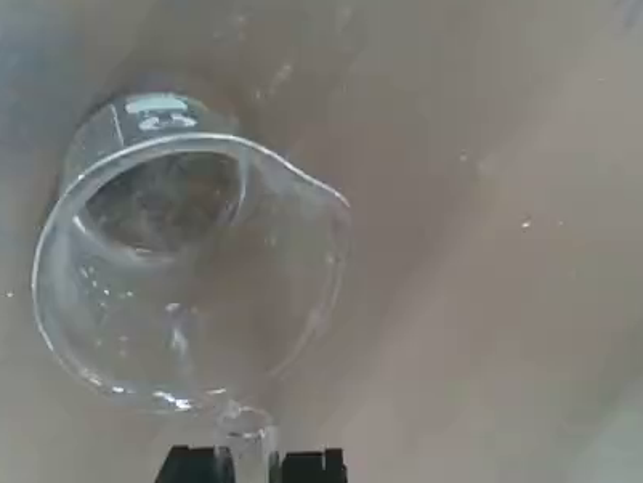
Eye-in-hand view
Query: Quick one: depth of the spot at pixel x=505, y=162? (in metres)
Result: 0.290 m.
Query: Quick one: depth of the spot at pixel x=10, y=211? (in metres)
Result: 0.225 m.
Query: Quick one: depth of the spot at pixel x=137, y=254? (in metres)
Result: 0.245 m.
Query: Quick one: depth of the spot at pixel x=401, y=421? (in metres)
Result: 0.329 m.
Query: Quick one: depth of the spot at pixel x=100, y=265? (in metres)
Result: 0.237 m.
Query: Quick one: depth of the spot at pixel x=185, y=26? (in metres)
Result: 0.224 m.
